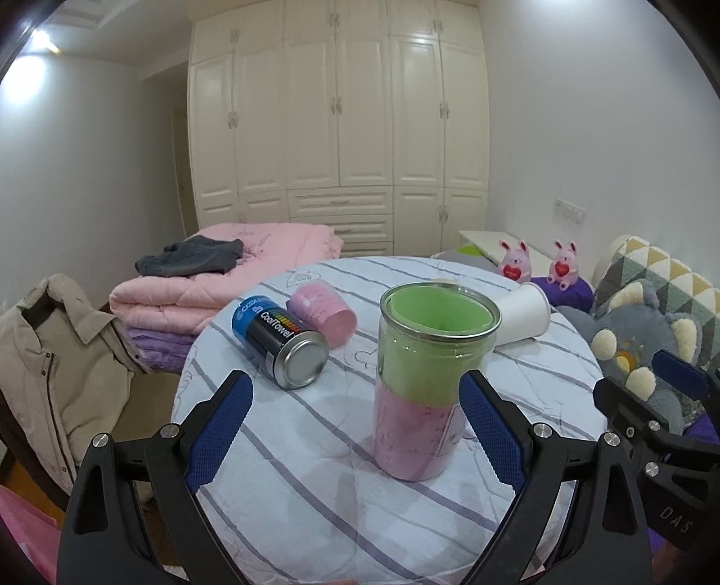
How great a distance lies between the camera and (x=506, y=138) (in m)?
1.52

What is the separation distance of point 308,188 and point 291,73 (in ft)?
3.06

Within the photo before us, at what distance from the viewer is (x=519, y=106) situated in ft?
4.09

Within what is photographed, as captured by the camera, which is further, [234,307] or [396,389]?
[234,307]

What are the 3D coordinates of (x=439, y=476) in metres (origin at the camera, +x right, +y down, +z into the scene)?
(0.064, 0.135, 0.169)

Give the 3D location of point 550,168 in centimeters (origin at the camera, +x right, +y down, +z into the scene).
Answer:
(110.0, -71.4, 114.4)

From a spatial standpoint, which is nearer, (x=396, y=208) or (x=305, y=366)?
(x=305, y=366)

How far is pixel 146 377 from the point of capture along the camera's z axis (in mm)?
638

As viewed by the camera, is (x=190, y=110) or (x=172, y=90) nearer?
(x=190, y=110)

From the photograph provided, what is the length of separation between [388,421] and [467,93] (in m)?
2.32

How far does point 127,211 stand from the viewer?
2038mm

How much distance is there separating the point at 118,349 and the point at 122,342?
27mm

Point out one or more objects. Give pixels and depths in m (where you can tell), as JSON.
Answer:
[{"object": "beige jacket", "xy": [59, 360]}, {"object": "white wardrobe", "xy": [338, 112], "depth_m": 1.676}, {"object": "striped cloth-covered table", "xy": [314, 495], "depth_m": 0.159}, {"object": "pink cup", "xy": [322, 310], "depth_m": 0.307}, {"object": "white paper cup", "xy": [524, 317], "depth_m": 0.281}]

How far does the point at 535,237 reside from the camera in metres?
1.41

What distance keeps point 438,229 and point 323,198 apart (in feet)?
3.02

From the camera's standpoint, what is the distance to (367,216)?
2032mm

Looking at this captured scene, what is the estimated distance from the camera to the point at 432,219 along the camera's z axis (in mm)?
2043

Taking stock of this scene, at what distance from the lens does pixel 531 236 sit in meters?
1.46
